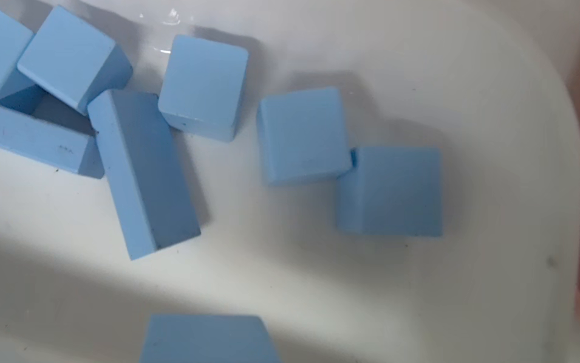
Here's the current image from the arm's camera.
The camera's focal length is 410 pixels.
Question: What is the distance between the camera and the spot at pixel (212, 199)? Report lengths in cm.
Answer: 17.7 cm

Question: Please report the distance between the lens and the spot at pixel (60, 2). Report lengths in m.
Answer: 0.154 m

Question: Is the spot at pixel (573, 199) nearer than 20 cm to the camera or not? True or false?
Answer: true

